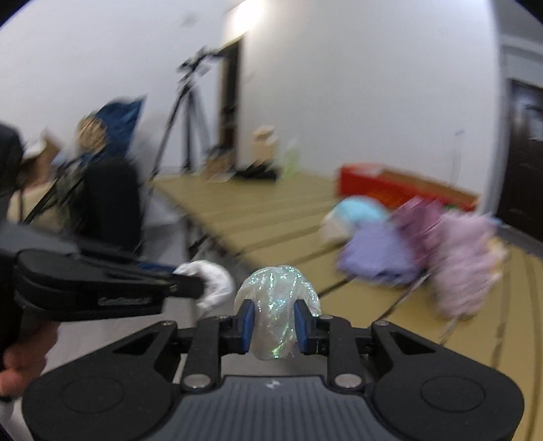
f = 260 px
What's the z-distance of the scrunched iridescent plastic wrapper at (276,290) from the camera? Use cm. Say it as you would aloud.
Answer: fourteen centimetres
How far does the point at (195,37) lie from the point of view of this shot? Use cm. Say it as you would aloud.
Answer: one hundred twenty-five centimetres
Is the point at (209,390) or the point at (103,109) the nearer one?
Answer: the point at (209,390)
